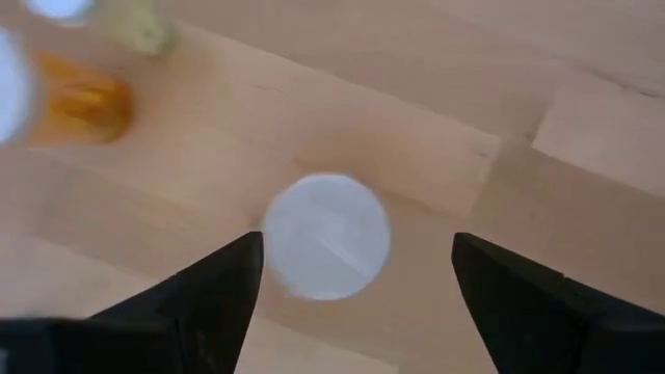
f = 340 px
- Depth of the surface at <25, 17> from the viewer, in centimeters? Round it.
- Roughly 18 cm.
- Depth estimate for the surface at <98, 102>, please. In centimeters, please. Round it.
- The surface at <98, 102> sits about 16 cm away.
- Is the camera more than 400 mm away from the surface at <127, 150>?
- No.
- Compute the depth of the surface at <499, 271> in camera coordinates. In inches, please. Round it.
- Estimated at 3 in.
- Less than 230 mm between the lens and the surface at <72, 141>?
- Yes.
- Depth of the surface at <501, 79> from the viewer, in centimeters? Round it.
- Roughly 17 cm.
